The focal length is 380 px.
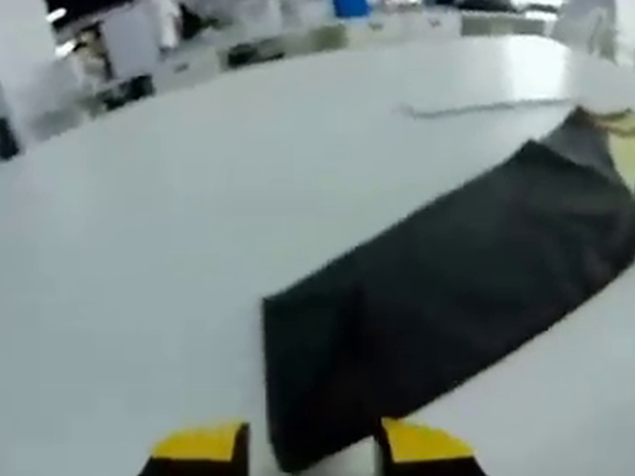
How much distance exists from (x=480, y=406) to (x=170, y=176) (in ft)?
1.131

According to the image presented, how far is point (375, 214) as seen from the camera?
0.240 m

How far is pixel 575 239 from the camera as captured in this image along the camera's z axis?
0.603 feet

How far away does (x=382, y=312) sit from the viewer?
0.555 feet

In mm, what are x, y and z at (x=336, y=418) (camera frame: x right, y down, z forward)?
(8, 69, 132)

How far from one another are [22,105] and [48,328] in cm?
241.3

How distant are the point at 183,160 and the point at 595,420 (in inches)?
16.55

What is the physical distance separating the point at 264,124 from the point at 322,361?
34.9 cm

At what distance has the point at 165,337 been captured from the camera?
7.15 inches

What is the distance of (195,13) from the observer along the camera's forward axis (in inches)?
209.32

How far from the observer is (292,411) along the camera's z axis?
0.136m

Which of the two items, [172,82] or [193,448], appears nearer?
[193,448]

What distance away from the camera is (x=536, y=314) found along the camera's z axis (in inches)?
5.96

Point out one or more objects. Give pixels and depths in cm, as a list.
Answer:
- dark sleeve (462, 284): 17.3 cm
- white table (82, 310): 21.1 cm

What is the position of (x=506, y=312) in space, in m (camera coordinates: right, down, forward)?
(0.088, 0.033, 0.156)

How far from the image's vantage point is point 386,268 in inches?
7.57

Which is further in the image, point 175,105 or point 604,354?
point 175,105

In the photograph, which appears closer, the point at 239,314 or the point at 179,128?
the point at 239,314
